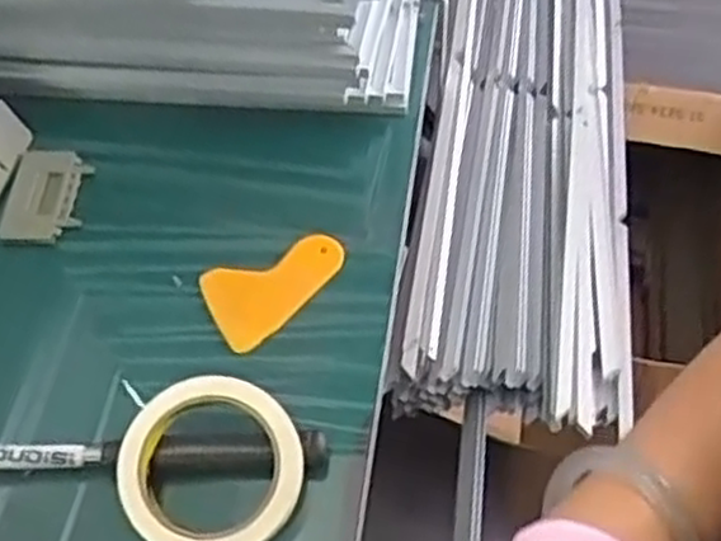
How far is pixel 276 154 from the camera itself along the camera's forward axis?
76.1 cm

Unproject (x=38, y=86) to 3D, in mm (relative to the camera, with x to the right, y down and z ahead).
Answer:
(-255, -145, 741)

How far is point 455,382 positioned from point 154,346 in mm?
394

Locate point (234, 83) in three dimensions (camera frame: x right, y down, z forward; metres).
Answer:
(-0.096, -0.142, 0.707)

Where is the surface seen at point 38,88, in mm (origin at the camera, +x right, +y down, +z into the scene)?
(-255, -145, 742)

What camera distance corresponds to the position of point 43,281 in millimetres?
925

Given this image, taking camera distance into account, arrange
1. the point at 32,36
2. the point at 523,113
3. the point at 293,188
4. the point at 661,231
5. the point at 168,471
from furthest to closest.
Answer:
1. the point at 661,231
2. the point at 523,113
3. the point at 293,188
4. the point at 32,36
5. the point at 168,471

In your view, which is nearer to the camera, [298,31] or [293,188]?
[298,31]

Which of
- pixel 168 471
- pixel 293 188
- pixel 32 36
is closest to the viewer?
pixel 168 471

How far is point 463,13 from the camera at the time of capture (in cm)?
94.5

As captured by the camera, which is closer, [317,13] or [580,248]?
[317,13]

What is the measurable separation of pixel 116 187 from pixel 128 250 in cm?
8.8

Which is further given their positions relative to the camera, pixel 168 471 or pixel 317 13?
pixel 317 13

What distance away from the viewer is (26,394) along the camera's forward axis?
102.5cm

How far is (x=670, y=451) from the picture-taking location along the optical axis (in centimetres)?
41.2

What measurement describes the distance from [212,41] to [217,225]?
210 millimetres

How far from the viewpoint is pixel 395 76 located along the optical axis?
73.4 cm

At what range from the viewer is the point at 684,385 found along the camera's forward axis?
43.1 cm

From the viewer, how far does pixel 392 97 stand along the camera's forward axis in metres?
0.727

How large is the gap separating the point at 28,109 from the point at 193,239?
181mm

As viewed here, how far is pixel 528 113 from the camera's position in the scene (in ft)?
2.995

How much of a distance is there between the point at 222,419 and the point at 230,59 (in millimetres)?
270

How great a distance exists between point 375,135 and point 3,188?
11.36 inches
